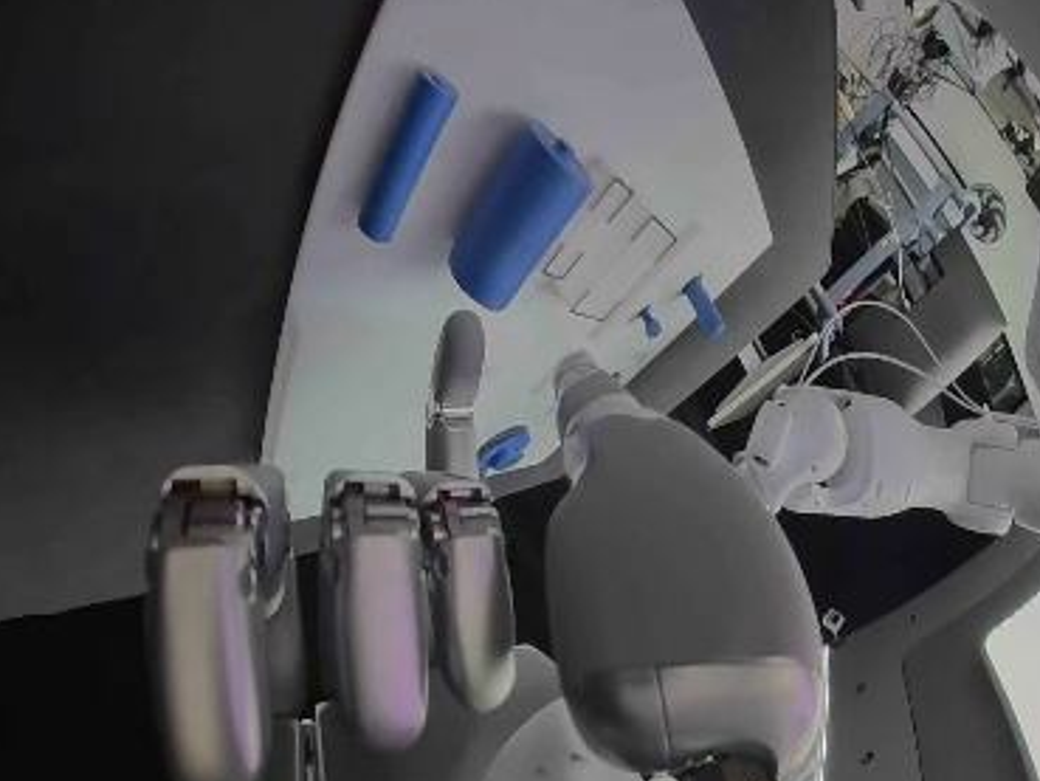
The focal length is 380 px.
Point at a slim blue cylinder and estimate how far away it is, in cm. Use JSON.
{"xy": [407, 153], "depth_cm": 10.3}
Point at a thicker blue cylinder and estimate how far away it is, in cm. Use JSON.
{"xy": [517, 218], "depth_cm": 13.0}
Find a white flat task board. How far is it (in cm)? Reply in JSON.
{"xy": [508, 128], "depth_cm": 12.7}
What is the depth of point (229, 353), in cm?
14.4
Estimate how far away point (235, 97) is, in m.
0.07
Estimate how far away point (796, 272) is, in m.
0.44
